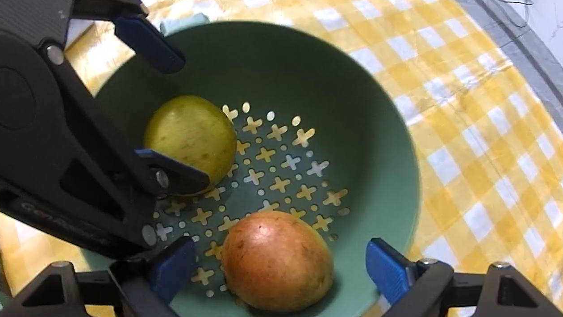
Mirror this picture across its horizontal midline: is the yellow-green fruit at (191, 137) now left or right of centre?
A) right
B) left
B

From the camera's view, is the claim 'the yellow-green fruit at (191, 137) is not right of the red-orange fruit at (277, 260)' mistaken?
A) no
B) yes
A

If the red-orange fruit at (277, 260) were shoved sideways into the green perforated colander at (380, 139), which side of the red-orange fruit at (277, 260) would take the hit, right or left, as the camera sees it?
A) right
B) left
A

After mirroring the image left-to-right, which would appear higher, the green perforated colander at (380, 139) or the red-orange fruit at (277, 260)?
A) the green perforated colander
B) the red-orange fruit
A

